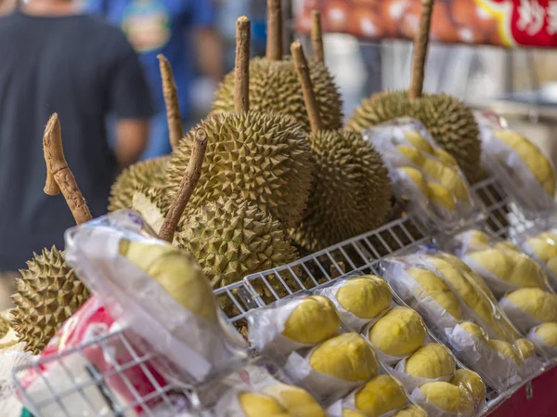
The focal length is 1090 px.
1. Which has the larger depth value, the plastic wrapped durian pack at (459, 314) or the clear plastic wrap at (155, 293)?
the plastic wrapped durian pack
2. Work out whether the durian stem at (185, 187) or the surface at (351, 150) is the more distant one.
the surface at (351, 150)
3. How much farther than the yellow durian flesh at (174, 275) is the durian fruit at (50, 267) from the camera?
0.22 meters
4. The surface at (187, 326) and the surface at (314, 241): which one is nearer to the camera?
the surface at (187, 326)
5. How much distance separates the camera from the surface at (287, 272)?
1.51 meters
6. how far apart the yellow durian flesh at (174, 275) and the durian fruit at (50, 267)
0.29 meters
